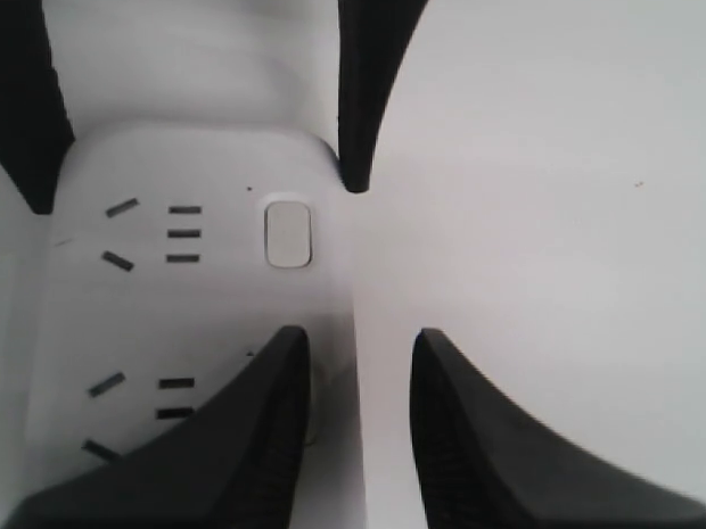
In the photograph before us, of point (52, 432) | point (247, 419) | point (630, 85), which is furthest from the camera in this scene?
point (630, 85)

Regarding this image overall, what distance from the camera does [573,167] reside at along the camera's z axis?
18.7 cm

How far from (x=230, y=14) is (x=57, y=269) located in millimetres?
104

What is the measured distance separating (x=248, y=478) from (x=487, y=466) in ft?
0.091

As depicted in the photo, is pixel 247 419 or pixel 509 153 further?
pixel 509 153

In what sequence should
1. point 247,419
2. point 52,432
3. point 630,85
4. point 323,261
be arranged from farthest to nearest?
point 630,85 > point 323,261 > point 52,432 > point 247,419

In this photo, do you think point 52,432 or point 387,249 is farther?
point 387,249

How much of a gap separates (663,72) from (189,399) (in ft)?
0.649

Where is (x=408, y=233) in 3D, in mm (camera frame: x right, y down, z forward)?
(17, -9, 170)

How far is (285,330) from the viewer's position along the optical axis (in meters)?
0.116

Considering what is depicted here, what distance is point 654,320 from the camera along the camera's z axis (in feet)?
0.578

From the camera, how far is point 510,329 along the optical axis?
167 mm

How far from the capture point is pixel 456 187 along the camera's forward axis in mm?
177

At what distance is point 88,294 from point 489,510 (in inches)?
3.73

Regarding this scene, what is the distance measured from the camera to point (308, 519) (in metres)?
0.119

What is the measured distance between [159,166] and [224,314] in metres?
0.040

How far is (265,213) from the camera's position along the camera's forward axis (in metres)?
0.135

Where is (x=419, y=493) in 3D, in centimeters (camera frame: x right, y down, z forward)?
(1.7, 5.9, 15.0)

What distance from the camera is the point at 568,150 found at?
7.41 inches

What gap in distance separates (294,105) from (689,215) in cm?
13.6

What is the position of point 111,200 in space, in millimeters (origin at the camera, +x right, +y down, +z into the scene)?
(-55, -15, 129)

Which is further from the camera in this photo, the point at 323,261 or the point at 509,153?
the point at 509,153

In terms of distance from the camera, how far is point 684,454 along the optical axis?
0.166m
